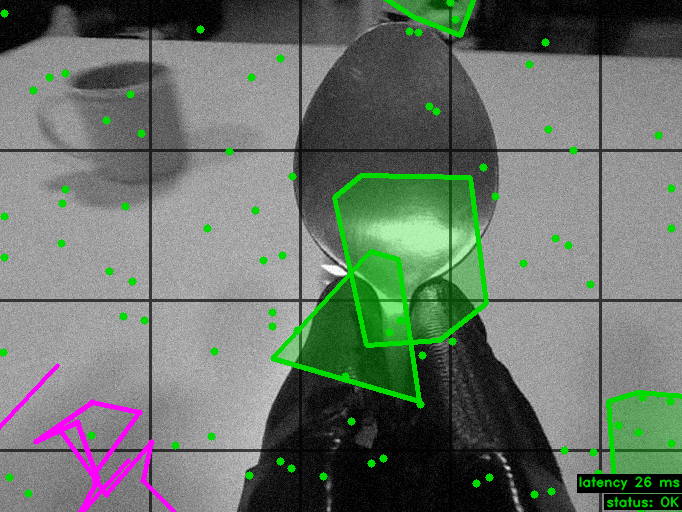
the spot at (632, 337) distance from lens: 25.2 centimetres
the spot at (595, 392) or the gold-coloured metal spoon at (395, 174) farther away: the spot at (595, 392)
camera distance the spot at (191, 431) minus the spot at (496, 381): 15.2 centimetres
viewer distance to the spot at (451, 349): 7.2 centimetres
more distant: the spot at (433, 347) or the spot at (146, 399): the spot at (146, 399)
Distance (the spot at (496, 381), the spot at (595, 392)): 19.1 centimetres
